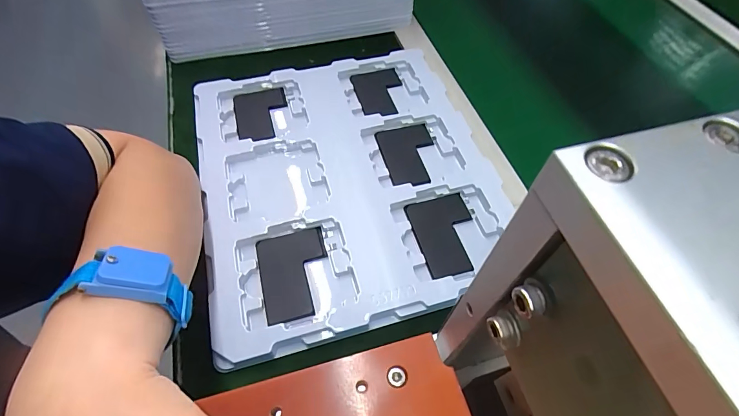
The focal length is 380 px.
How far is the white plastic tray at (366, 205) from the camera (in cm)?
38.6
